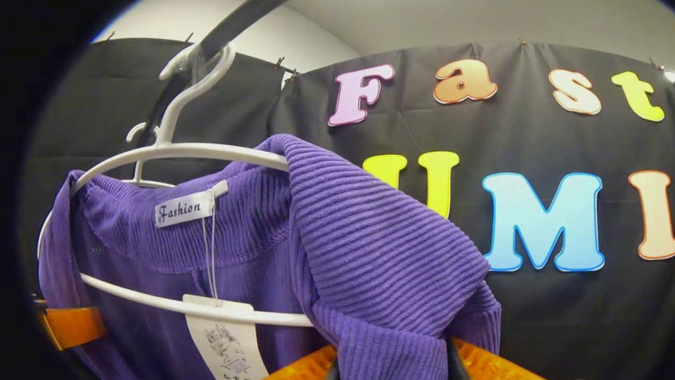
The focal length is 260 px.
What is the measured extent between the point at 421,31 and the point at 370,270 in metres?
2.994

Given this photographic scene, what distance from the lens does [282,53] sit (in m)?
1.627

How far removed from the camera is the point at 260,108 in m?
1.255

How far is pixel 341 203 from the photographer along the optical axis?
3.91 inches

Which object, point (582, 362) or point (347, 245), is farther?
point (582, 362)

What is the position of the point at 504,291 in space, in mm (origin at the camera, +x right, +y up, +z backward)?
(438, -303, -526)

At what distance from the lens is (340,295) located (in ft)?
0.288

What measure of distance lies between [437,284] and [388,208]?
42mm

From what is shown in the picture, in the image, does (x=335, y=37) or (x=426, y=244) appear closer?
(x=426, y=244)

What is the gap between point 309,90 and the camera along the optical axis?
1220 millimetres

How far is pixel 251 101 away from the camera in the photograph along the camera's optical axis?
48.35 inches

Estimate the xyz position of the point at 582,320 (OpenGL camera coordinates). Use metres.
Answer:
(0.637, -0.383, -0.359)

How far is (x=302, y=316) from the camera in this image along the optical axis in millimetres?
115

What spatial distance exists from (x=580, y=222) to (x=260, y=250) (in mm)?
771

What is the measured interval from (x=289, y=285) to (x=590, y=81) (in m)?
1.153

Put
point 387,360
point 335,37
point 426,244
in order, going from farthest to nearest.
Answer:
1. point 335,37
2. point 426,244
3. point 387,360

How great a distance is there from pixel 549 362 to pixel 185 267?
84.4cm

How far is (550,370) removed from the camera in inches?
13.65

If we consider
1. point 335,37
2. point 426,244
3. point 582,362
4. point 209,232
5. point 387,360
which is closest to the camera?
point 387,360

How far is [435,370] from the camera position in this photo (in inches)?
3.09

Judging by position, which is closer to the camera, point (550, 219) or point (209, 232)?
point (209, 232)

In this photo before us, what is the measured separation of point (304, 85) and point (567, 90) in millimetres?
1199

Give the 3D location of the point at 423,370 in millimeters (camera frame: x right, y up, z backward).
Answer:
(31, -84, -77)
